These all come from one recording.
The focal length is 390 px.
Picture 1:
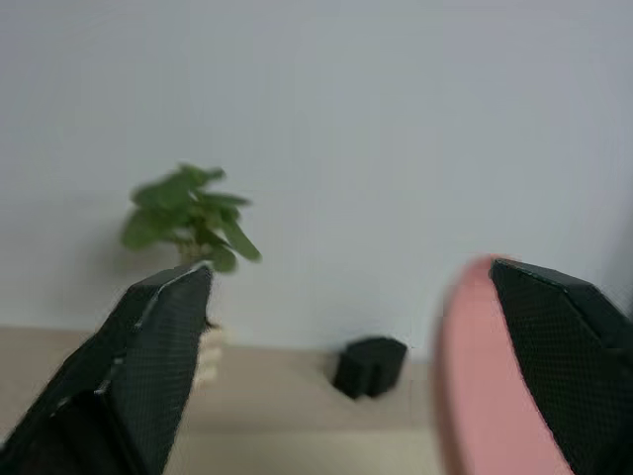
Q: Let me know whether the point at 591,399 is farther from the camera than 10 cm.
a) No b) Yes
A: a) No
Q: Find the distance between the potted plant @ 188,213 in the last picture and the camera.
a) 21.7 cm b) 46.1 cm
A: b) 46.1 cm
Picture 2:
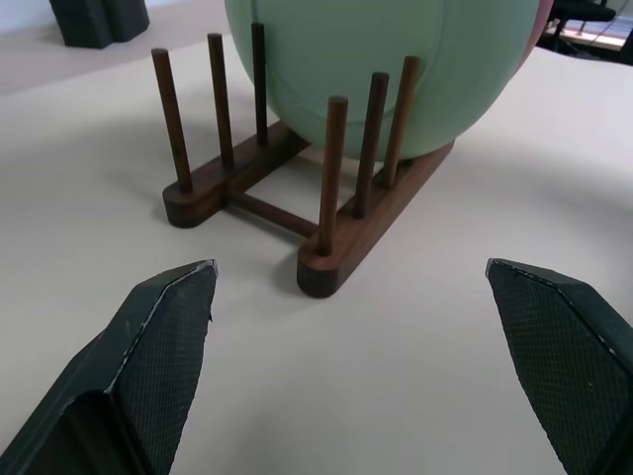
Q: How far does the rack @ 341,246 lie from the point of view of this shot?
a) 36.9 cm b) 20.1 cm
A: b) 20.1 cm
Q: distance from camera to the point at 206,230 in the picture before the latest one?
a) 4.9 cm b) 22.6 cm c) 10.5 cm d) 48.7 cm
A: d) 48.7 cm
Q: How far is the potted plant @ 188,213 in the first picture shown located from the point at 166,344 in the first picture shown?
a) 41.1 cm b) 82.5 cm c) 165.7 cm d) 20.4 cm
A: a) 41.1 cm
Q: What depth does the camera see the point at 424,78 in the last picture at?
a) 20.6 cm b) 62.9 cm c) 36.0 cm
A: a) 20.6 cm
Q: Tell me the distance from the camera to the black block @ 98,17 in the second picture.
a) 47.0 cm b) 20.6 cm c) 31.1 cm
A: a) 47.0 cm
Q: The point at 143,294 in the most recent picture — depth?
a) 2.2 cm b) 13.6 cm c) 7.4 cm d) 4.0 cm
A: c) 7.4 cm
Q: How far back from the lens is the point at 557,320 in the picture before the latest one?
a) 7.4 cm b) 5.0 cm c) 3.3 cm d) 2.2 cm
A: a) 7.4 cm
